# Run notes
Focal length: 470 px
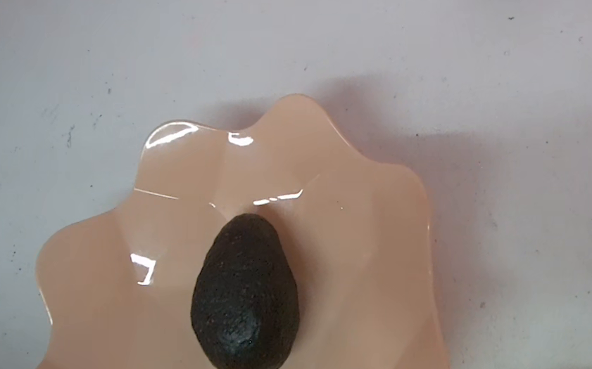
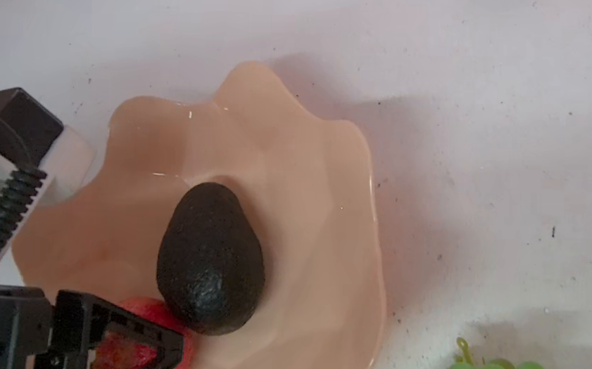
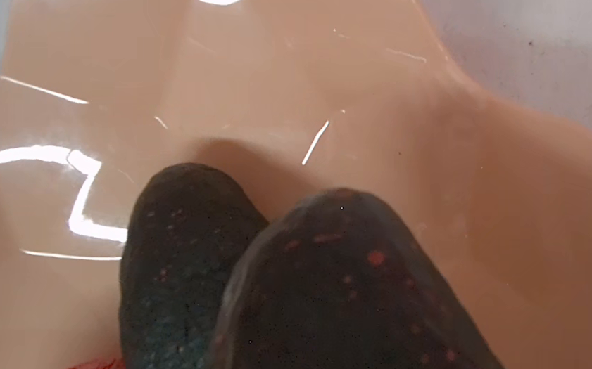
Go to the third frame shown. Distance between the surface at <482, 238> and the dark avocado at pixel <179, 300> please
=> A string stretched from the surface at <482, 238> to the dark avocado at pixel <179, 300> would measure 93 millimeters.
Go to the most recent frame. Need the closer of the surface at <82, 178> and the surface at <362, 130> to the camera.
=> Of the surface at <362, 130> and the surface at <82, 178>, the one nearer the lens is the surface at <362, 130>.
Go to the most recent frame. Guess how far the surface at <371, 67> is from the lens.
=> The range from the camera to the surface at <371, 67> is 153 millimeters.
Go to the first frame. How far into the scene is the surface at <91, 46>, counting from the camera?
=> The camera is separated from the surface at <91, 46> by 522 millimeters.
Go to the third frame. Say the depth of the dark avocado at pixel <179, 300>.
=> In camera coordinates, the dark avocado at pixel <179, 300> has a depth of 147 millimeters.
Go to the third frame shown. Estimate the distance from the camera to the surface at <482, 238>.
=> In camera coordinates, the surface at <482, 238> has a depth of 144 millimeters.
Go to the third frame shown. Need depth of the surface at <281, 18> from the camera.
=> The camera is separated from the surface at <281, 18> by 161 millimeters.
